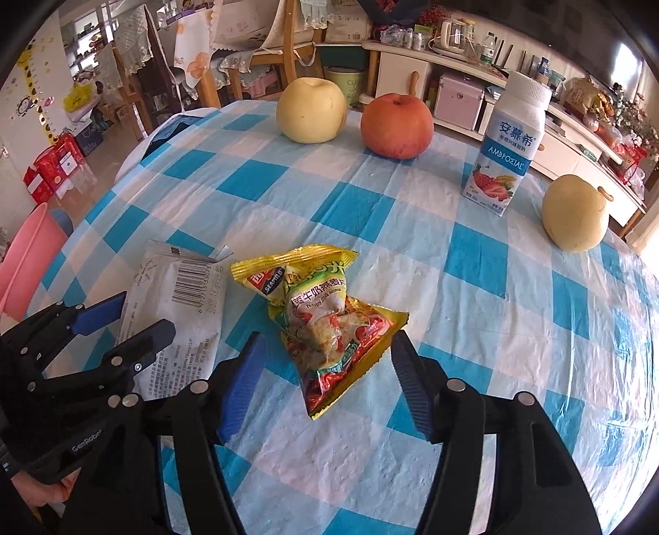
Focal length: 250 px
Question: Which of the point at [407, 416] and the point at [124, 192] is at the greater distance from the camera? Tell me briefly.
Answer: The point at [124, 192] is farther.

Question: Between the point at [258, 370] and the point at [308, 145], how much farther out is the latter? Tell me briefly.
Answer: The gap is 16 cm.

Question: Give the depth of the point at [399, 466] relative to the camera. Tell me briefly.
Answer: Around 11 cm.

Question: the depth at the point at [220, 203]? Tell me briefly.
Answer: Depth: 22 cm.

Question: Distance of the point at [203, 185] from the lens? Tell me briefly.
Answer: I'd estimate 23 cm.

